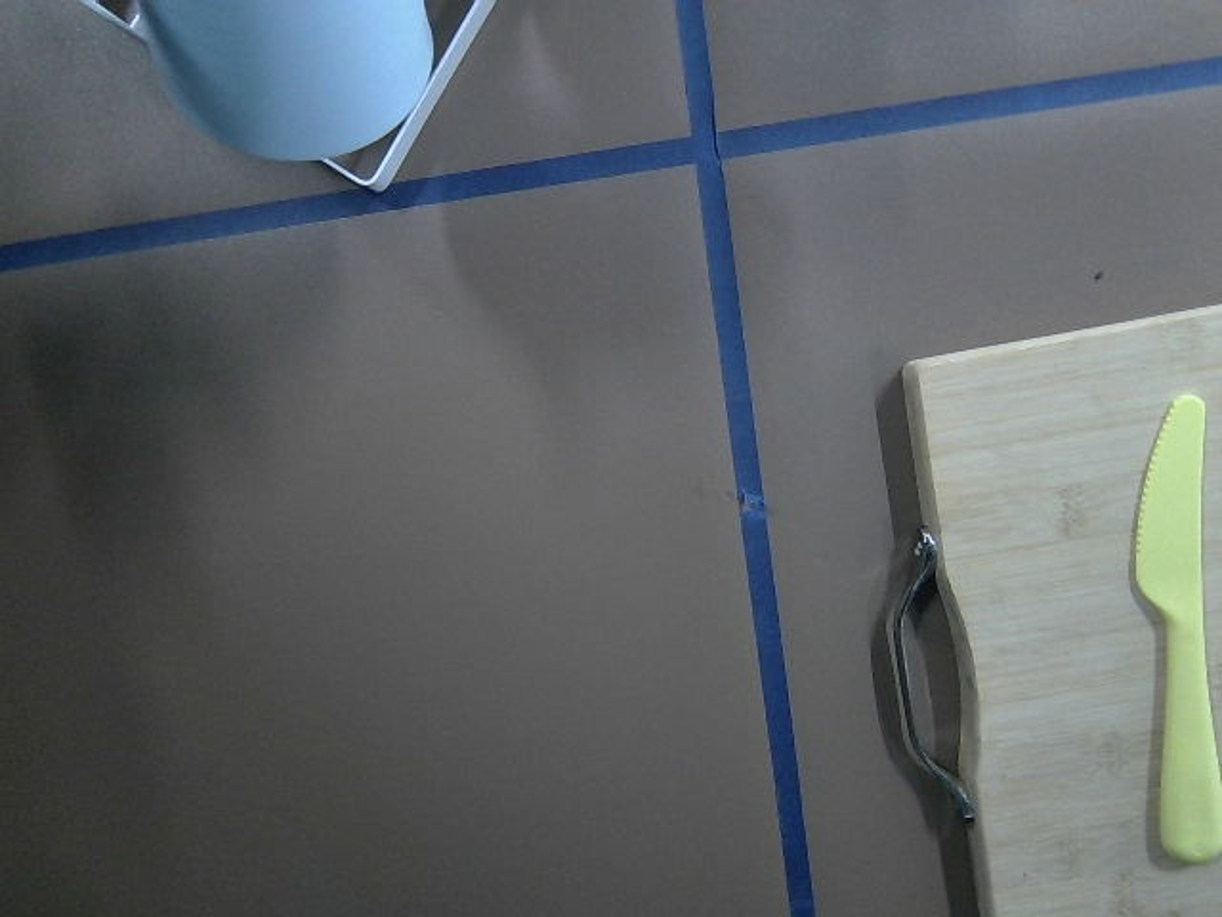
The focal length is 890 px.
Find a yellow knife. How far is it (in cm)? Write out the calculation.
Pixel: (1169, 511)
Endpoints: (1166, 418), (1186, 860)
Span in the image = √((1186 − 1166)² + (860 − 418)²) = 442 px
Physical span ≈ 16.7 cm
Distance = focal length × physical span / span in the image = 890 × 16.7 / 442 = 33.6 cm
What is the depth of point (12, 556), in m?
0.352
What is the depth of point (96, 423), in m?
0.346
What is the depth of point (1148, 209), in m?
0.324
